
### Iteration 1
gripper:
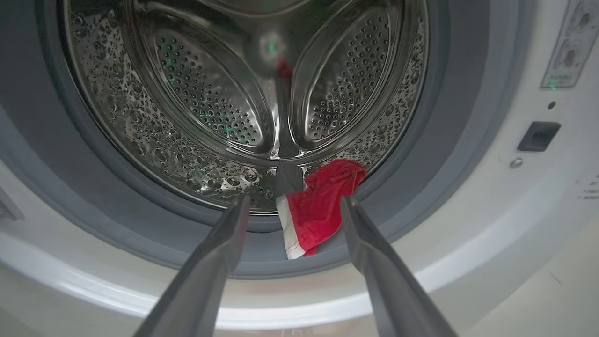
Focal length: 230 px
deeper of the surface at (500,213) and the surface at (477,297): The surface at (477,297).
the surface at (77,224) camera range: 18 cm.
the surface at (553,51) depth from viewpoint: 11 cm.

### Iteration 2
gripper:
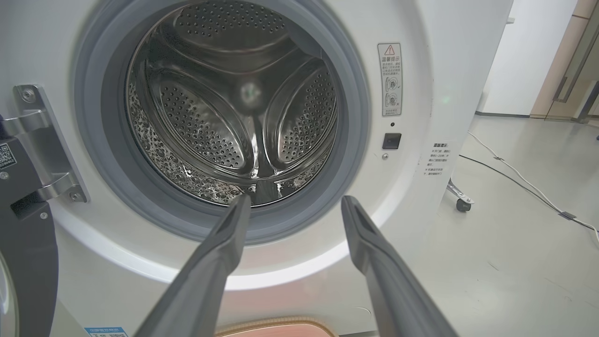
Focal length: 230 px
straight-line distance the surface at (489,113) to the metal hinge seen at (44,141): 371 cm.
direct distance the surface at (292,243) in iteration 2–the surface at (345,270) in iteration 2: 11 cm.
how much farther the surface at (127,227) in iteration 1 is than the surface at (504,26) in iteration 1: 9 cm.
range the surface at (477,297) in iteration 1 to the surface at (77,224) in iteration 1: 41 cm.
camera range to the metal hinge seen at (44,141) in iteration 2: 24 cm.
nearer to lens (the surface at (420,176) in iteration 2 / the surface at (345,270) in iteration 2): The surface at (420,176) in iteration 2.
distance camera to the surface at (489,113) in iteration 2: 275 cm.
